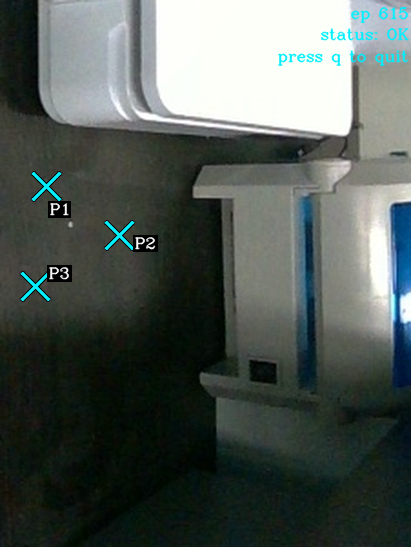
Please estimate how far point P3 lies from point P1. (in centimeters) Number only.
5.6

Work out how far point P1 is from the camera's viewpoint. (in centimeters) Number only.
40.8

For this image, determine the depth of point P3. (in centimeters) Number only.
40.8

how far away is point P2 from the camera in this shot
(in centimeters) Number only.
47.3

